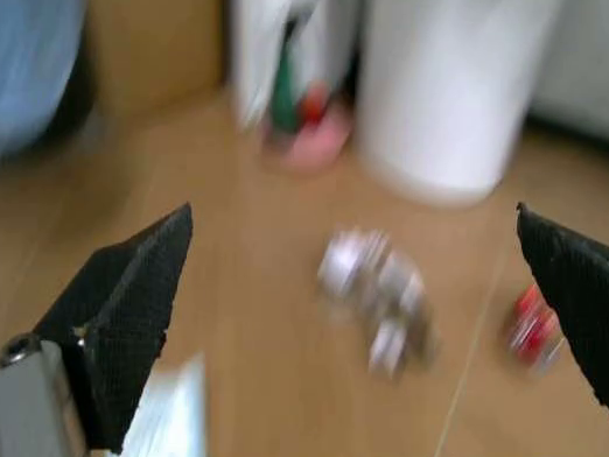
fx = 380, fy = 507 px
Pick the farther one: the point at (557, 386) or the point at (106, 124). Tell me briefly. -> It's the point at (106, 124).
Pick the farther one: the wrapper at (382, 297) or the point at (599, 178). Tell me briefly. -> It's the point at (599, 178).
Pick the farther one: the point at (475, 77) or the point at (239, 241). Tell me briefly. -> It's the point at (475, 77).
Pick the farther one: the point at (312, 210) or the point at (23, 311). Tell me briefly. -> It's the point at (312, 210).
